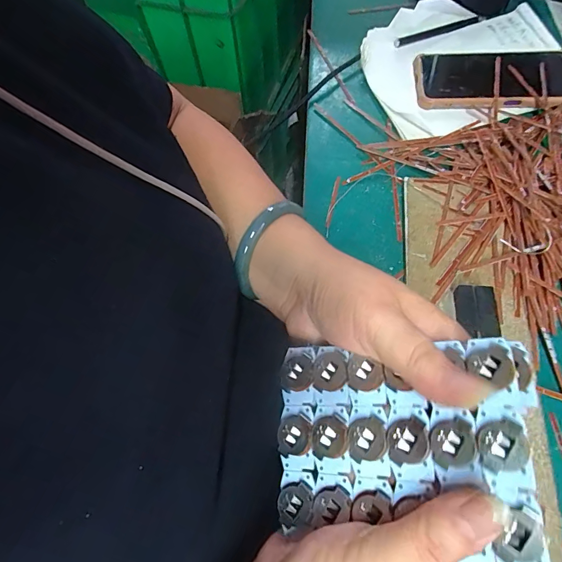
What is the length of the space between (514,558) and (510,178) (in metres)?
0.292

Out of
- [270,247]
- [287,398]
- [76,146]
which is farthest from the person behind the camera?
[270,247]

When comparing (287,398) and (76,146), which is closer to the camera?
(76,146)

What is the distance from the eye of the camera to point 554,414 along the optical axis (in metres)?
0.273

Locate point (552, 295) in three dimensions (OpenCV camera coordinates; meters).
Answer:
(0.213, 0.011, 0.300)

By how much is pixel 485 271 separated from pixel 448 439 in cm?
19.2

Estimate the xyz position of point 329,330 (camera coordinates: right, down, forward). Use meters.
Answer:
(0.025, 0.025, 0.197)

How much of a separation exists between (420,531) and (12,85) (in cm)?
22.9

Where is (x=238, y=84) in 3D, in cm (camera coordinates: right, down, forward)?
(-8.5, -39.6, 76.1)

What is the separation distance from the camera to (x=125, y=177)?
0.183 m

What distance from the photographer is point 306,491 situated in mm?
184

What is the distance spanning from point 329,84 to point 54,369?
0.405 m

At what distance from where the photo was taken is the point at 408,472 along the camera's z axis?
0.548 feet

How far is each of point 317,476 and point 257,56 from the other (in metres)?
0.858

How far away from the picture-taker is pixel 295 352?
209 millimetres

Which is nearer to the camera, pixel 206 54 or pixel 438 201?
pixel 438 201

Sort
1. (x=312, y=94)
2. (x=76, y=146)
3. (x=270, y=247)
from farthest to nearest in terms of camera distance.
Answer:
(x=312, y=94) → (x=270, y=247) → (x=76, y=146)

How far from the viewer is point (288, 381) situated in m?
0.202

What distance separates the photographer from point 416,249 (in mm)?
325

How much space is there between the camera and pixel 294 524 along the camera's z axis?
18.2 cm

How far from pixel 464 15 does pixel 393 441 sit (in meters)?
0.514

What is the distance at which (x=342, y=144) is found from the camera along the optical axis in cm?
39.9

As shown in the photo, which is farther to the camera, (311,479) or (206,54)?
(206,54)
